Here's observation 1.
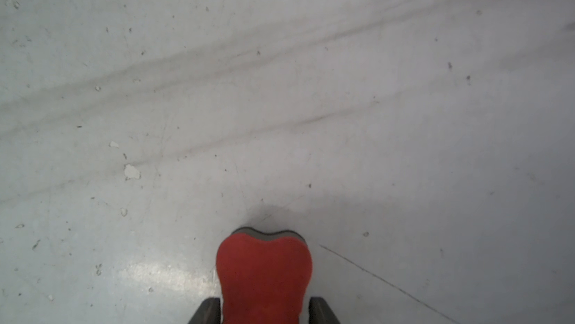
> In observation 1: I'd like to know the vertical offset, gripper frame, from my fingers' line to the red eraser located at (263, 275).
0.8 inches up.
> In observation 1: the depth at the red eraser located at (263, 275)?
I'd say 3.3 inches.
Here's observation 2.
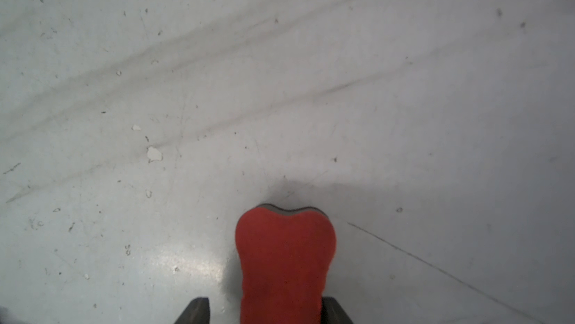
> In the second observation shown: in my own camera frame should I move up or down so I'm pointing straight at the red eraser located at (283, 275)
Nudge it up.
